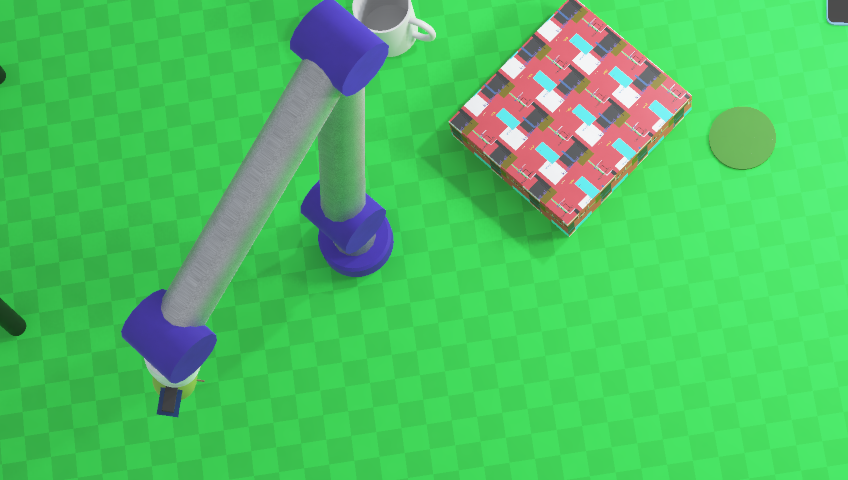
What is the depth value of the mug near (392, 23)? Answer in metres. Number only. 3.21
What's the 3D distance the coaster near (742, 138) to the mug near (392, 23)? Answer in metres. Number only. 0.53
check: width of the coaster near (742, 138) < 0.06 metres? Reply YES or NO. NO
distance from camera to the coaster near (742, 138)? Answer in metres. Number only. 3.11
